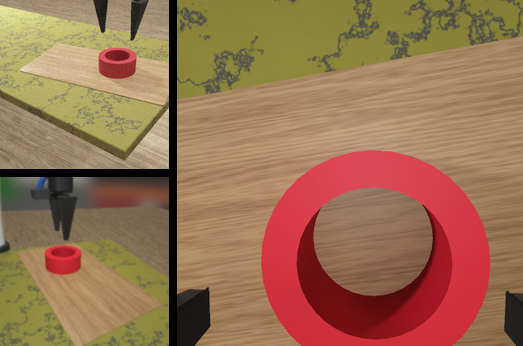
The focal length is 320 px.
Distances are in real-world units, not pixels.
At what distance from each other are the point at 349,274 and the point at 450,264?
72mm

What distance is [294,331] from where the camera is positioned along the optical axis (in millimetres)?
162

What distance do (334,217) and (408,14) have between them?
134 mm

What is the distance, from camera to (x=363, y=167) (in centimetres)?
15.4

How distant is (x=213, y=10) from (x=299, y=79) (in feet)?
0.231

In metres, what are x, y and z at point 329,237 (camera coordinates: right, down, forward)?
(-0.013, 0.041, 0.207)

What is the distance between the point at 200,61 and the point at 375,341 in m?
0.194

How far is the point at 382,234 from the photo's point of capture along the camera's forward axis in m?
0.204

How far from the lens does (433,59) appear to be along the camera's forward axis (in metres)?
0.195

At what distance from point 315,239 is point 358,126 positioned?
0.255 feet

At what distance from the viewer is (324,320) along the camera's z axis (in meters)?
0.161

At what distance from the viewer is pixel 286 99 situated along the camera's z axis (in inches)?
7.95

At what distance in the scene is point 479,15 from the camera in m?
0.194

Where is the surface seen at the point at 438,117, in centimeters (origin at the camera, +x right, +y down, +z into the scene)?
(5.5, -3.4, 19.7)

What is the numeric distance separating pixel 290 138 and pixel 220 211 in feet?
0.218

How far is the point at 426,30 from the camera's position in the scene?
0.644 ft

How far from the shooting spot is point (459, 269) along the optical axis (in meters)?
0.155

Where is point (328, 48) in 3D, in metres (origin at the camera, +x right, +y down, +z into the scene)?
(-0.013, -0.077, 0.200)
